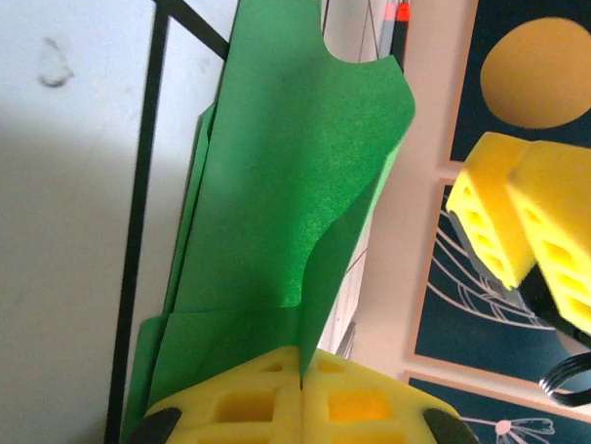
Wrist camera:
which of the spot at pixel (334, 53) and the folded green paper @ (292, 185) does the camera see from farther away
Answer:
The spot at pixel (334, 53)
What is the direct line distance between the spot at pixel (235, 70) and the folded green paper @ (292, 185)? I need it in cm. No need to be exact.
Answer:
3 cm
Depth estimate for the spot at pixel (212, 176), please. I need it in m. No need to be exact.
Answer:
0.08 m
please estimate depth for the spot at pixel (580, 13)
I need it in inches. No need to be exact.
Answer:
24 in
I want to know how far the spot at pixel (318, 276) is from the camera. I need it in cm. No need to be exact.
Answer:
10 cm
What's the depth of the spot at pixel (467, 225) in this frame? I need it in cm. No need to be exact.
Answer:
15 cm
